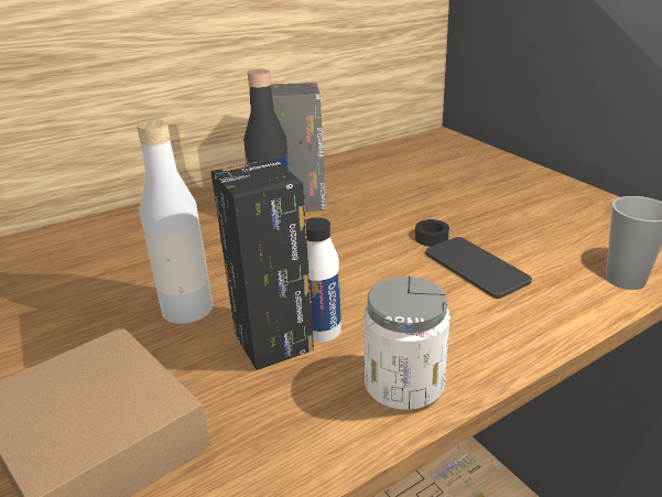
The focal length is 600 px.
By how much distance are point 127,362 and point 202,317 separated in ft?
0.497

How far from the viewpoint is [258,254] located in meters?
0.579

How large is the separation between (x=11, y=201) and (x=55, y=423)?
524 mm

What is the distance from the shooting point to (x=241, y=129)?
1078 mm

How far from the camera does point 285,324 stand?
0.632m

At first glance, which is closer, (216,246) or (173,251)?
(173,251)

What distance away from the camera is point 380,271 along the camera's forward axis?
80.2 cm

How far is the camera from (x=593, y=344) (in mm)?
652

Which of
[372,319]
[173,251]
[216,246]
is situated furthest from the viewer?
[216,246]

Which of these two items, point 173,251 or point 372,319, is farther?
point 173,251

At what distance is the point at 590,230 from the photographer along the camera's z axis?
877mm

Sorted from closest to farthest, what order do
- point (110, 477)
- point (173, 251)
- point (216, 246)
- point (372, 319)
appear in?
point (110, 477)
point (372, 319)
point (173, 251)
point (216, 246)

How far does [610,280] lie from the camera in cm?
75.2

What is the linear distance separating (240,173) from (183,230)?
120mm

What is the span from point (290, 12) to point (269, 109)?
0.968 ft

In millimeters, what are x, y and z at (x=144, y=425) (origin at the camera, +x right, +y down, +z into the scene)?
(-153, 147, 512)

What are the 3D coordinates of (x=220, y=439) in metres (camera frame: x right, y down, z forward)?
(-0.100, 0.175, 0.564)

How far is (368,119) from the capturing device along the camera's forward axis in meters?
1.214

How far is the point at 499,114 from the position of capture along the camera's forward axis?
1165 mm

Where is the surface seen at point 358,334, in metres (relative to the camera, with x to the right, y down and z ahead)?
(0.032, 0.098, 0.688)

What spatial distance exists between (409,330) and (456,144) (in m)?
0.758

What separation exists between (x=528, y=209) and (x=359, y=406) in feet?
1.659
